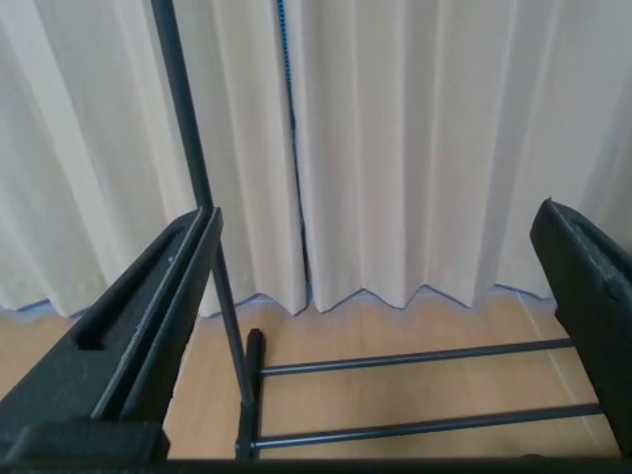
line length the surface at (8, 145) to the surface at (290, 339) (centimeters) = 71.1
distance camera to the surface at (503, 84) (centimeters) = 73.3
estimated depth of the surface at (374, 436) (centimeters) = 80.8
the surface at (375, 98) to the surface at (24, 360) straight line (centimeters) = 100.1
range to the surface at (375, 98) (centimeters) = 79.8
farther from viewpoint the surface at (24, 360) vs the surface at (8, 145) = surface at (24, 360)
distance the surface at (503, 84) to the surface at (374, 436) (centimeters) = 69.1
